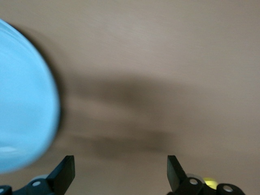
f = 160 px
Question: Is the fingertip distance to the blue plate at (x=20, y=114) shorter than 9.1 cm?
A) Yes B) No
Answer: B)

